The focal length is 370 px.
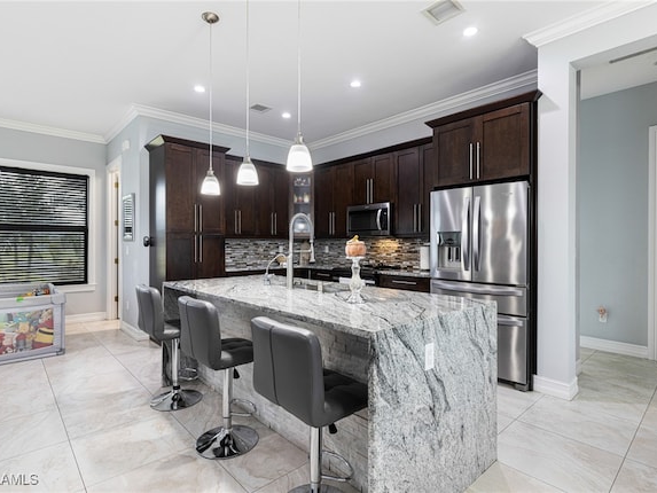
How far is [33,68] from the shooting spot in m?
3.66

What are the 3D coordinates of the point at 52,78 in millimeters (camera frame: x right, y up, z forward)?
(-2946, 1789, 3888)

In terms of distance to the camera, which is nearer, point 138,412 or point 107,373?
point 138,412

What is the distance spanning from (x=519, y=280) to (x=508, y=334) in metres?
0.49

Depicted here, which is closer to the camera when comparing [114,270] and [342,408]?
[342,408]

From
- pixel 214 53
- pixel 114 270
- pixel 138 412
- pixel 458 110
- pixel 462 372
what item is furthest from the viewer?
pixel 114 270

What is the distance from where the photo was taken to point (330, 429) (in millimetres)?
1789

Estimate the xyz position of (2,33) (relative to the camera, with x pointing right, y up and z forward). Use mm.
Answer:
(-2741, 1790, 3066)

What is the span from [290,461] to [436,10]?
3265 millimetres

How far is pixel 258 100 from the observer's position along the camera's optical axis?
4.48 m

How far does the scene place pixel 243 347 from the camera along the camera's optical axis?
236 centimetres

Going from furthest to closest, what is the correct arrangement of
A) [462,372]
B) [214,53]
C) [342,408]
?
[214,53] → [462,372] → [342,408]

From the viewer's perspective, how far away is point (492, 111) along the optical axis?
132 inches

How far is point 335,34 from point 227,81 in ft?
4.78

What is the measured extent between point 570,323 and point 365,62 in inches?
116

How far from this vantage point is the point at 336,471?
2041mm

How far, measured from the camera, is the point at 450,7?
8.94ft

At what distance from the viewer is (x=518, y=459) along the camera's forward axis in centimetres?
218

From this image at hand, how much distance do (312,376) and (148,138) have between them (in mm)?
4418

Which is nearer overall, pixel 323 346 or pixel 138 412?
pixel 323 346

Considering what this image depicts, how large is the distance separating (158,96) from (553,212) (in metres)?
4.36

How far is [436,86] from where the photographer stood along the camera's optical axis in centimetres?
410

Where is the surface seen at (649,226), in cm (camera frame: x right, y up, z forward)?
(345, 21, 399)
